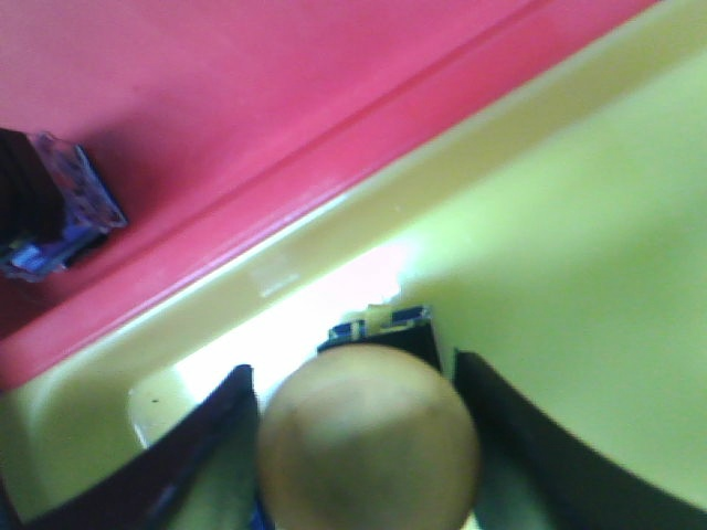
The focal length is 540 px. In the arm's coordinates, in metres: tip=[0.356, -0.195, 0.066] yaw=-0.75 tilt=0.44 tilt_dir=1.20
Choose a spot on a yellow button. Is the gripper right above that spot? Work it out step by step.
Yellow button: at (371, 442)
Where the gripper would land: (364, 401)
Error right in the picture ≈ 0.005 m
Error up in the picture ≈ -0.001 m
Picture right, in the arm's axes = (cos(yaw), sin(yaw)) = (cos(-0.75), sin(-0.75)) = (0.732, -0.682)
Picture up, in the arm's axes = (-sin(yaw), cos(yaw)) = (0.682, 0.732)
Move = error right · picture right + error up · picture up = 0.005 · (0.732, -0.682) + (-0.001) · (0.682, 0.732) = (0.003, -0.004) m
New position = tip + move = (0.356, -0.195) + (0.003, -0.004) = (0.359, -0.199) m
Distance to move = √(0.003² + (-0.004)²) = 0.005 m
Lined up (within 0.02 m)? 0.005 < 0.02, so yes
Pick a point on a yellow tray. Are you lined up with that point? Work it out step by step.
Yellow tray: at (574, 221)
Where the gripper would land: (364, 401)
Error right in the picture ≈ 0.054 m
Error up in the picture ≈ 0.041 m
Picture right, in the arm's axes = (cos(yaw), sin(yaw)) = (cos(-0.75), sin(-0.75)) = (0.732, -0.682)
Picture up, in the arm's axes = (-sin(yaw), cos(yaw)) = (0.682, 0.732)
Move = error right · picture right + error up · picture up = 0.054 · (0.732, -0.682) + 0.041 · (0.682, 0.732) = (0.067, -0.007) m
New position = tip + move = (0.356, -0.195) + (0.067, -0.007) = (0.423, -0.202) m
Distance to move = √(0.067² + (-0.007)²) = 0.067 m
Lined up (within 0.02 m)? 0.067 ≥ 0.02, so no
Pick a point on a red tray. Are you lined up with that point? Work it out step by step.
Red tray: at (221, 99)
Where the gripper would land: (364, 401)
Error right in the picture ≈ -0.052 m
Error up in the picture ≈ 0.085 m
Picture right, in the arm's axes = (cos(yaw), sin(yaw)) = (cos(-0.75), sin(-0.75)) = (0.732, -0.682)
Picture up, in the arm's axes = (-sin(yaw), cos(yaw)) = (0.682, 0.732)
Move = error right · picture right + error up · picture up = -0.052 · (0.732, -0.682) + 0.085 · (0.682, 0.732) = (0.020, 0.098) m
New position = tip + move = (0.356, -0.195) + (0.020, 0.098) = (0.376, -0.097) m
Distance to move = √(0.020² + 0.098²) = 0.100 m
Lined up (within 0.02 m)? 0.100 ≥ 0.02, so no
